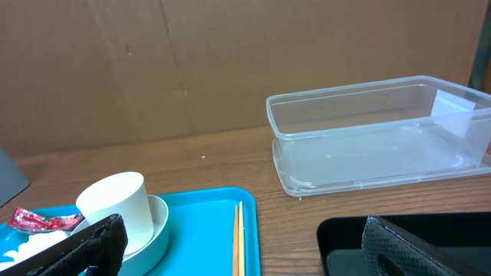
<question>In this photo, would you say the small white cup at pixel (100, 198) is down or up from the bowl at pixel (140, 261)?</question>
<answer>Up</answer>
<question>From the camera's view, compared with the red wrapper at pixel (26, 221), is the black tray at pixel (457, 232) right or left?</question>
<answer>Right</answer>
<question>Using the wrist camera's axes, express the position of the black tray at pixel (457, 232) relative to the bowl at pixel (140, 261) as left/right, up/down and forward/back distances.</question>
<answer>Right: 334 millimeters, then up: 36 millimeters, then back: 14 millimeters</answer>
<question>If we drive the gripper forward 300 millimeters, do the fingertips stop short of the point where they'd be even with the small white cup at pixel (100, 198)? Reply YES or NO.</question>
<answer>NO</answer>
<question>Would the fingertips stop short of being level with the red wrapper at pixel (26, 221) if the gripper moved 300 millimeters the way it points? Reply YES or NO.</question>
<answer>NO</answer>
